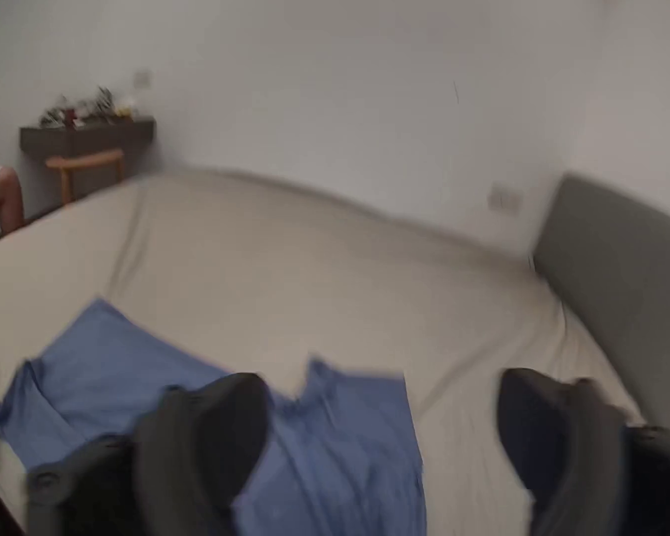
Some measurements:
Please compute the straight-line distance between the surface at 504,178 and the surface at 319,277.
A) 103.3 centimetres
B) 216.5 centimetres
A) 103.3 centimetres
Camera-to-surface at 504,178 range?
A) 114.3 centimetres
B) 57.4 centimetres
A) 114.3 centimetres
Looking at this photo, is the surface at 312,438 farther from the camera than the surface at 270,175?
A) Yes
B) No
B) No
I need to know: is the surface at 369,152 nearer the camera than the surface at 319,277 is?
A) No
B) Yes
A) No
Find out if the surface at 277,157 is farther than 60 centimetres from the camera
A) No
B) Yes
B) Yes
